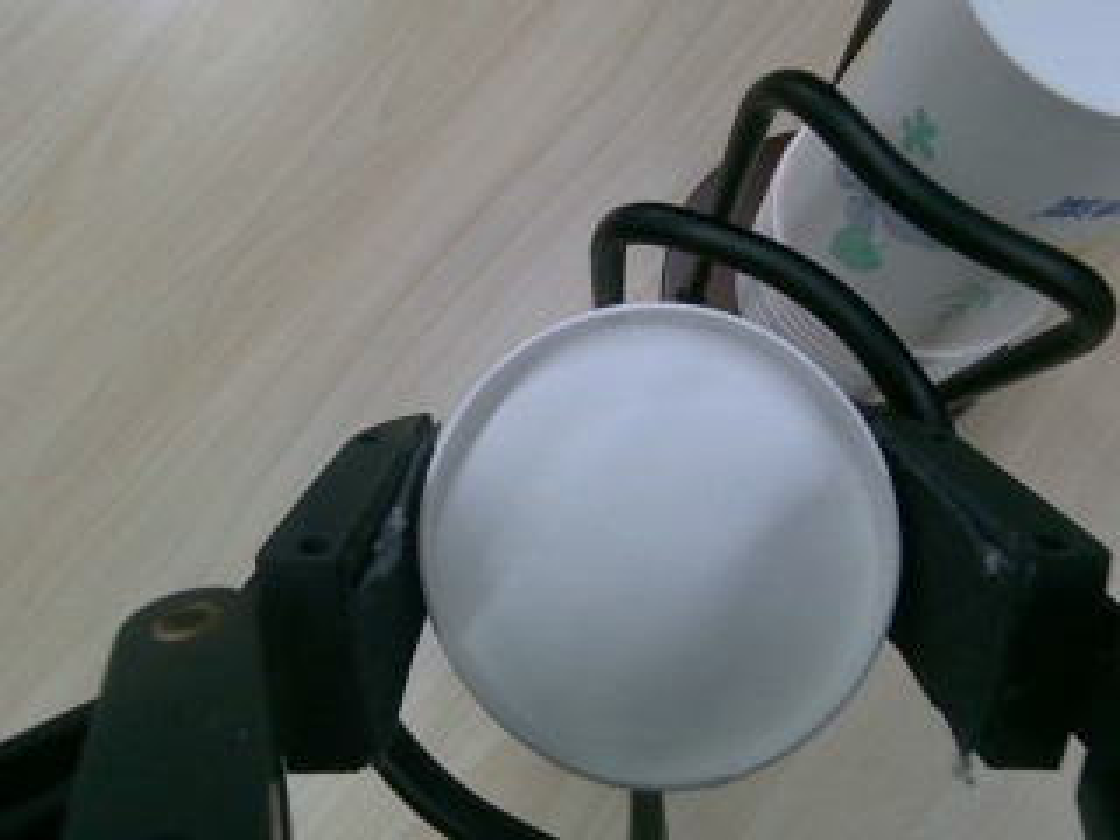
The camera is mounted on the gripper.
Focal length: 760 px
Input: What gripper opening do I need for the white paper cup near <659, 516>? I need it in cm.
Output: Roughly 5.2 centimetres
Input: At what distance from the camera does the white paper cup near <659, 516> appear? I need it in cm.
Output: Roughly 8.3 centimetres
